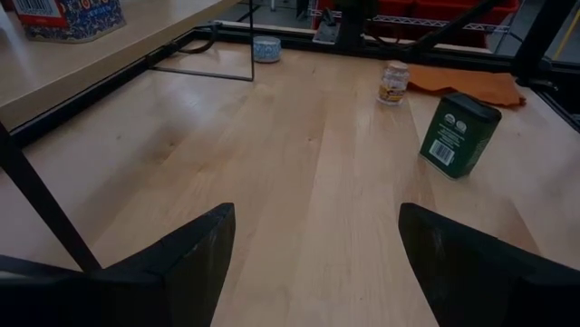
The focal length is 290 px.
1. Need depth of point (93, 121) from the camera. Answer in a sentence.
Point (93, 121) sits 40.9 centimeters from the camera.
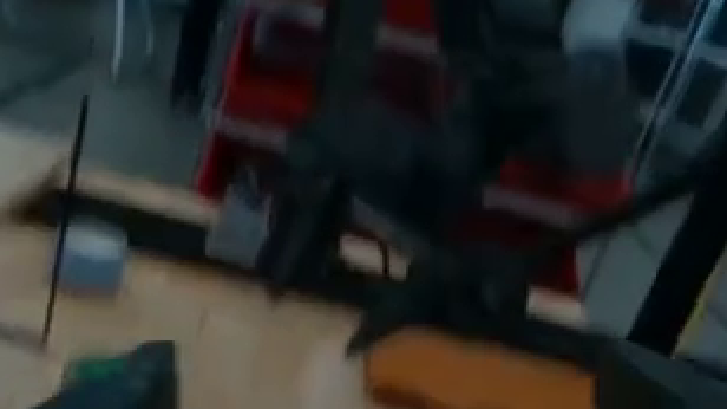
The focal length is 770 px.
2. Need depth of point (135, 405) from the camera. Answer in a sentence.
Point (135, 405) sits 8.4 centimeters from the camera.
